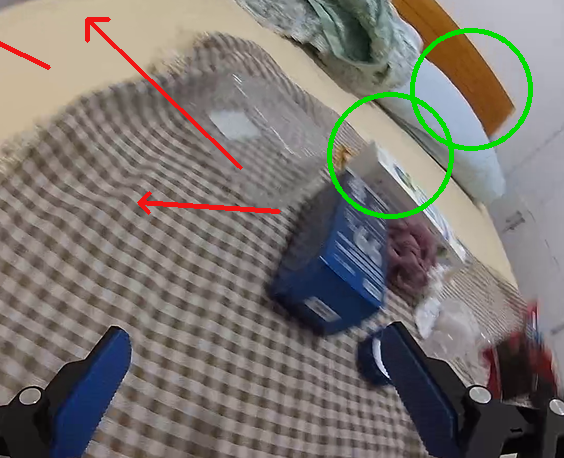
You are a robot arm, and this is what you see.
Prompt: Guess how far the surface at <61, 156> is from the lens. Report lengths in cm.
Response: Approx. 16.4 centimetres.

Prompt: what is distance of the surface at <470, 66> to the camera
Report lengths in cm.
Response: Approx. 145.0 centimetres.

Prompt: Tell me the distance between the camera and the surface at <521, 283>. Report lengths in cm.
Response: Approx. 152.0 centimetres.

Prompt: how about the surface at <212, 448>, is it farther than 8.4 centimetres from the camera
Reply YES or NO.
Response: YES.

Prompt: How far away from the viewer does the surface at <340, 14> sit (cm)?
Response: Approx. 73.7 centimetres.

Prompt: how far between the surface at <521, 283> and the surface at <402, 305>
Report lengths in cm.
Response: Approx. 177.4 centimetres.

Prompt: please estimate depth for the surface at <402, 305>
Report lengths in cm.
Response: Approx. 33.6 centimetres.

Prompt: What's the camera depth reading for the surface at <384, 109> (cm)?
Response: Approx. 107.3 centimetres.

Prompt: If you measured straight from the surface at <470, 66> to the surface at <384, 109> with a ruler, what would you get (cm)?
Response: Approx. 95.6 centimetres.

